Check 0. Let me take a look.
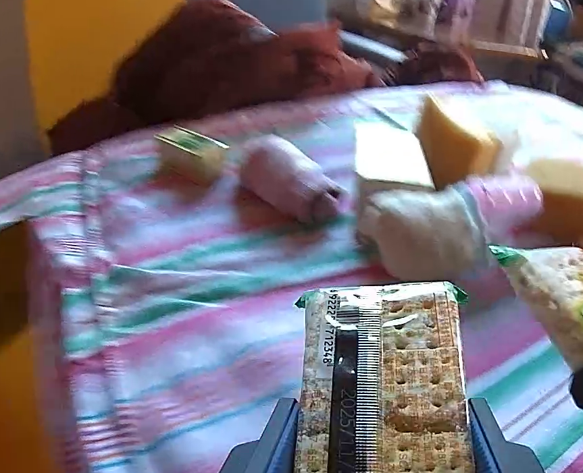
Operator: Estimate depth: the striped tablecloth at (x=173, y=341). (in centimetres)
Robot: approx. 22.3 cm
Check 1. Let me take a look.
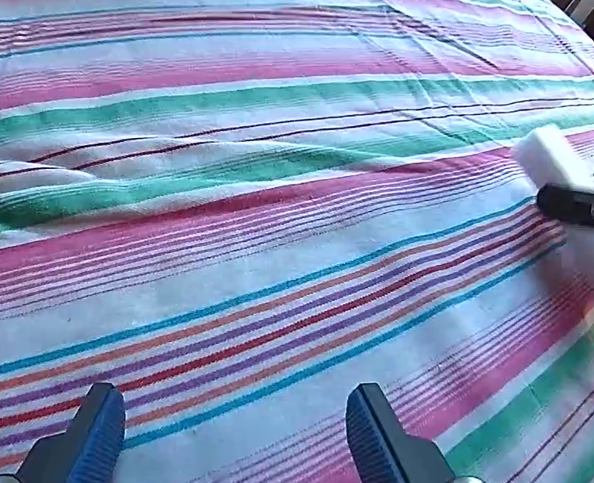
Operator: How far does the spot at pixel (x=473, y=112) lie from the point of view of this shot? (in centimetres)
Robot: approx. 29.3 cm
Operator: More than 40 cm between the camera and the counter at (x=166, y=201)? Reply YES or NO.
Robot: NO
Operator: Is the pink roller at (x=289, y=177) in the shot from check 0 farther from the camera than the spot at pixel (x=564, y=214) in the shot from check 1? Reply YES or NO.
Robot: YES
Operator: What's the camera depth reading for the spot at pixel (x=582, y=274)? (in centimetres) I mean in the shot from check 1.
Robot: approx. 23.9 cm
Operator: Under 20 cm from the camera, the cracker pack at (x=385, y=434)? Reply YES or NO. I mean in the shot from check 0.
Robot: YES
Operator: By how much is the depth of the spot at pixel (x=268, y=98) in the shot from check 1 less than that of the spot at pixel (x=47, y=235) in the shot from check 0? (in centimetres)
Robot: 8.9 cm
